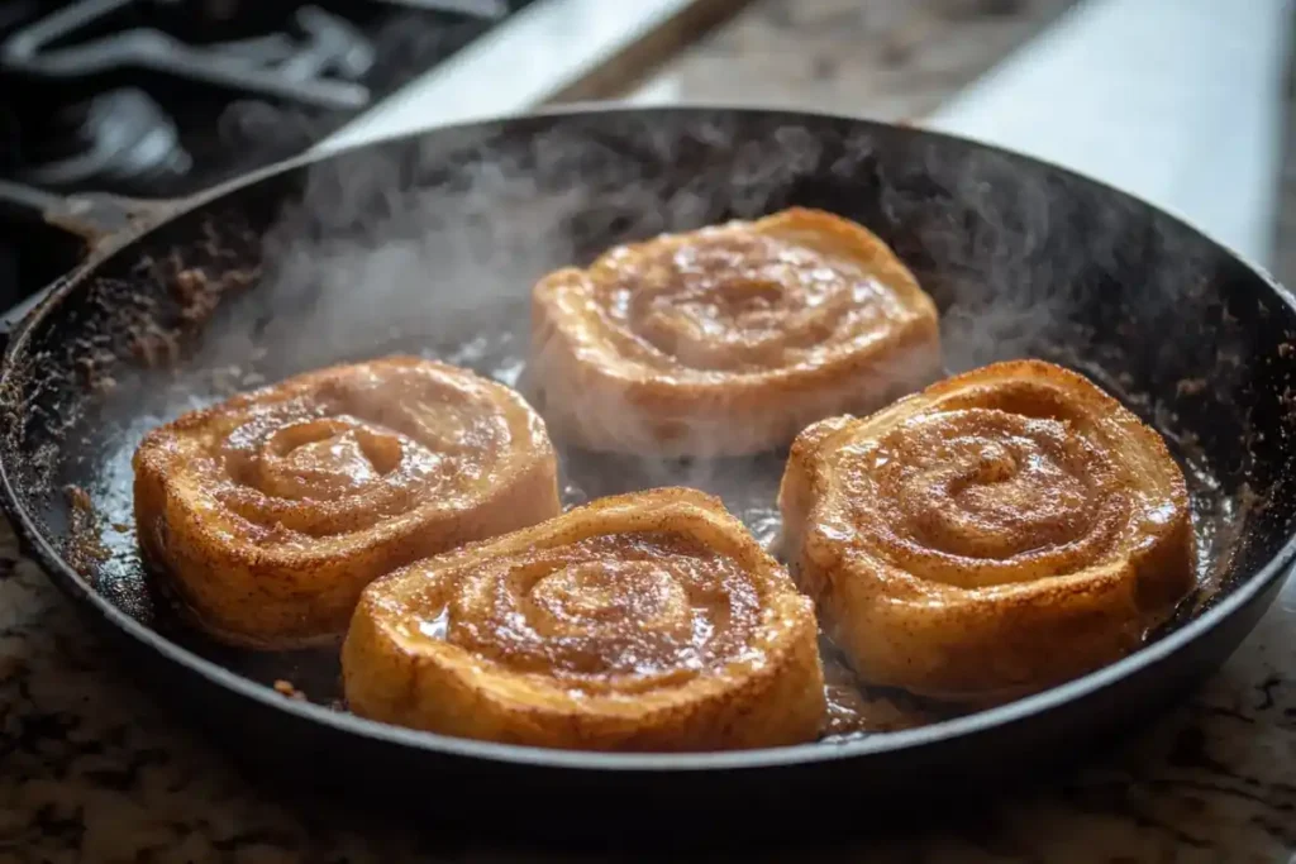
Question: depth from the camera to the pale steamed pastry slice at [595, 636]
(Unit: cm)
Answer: about 43.0 cm

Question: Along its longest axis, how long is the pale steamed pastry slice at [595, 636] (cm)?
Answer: about 9.5 cm

